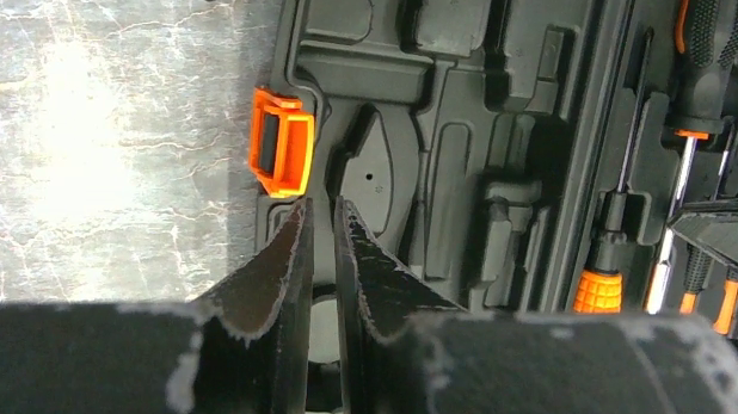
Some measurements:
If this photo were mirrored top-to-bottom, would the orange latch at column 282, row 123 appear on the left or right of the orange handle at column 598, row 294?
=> Left
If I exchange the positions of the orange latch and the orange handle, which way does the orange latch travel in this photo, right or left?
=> Right
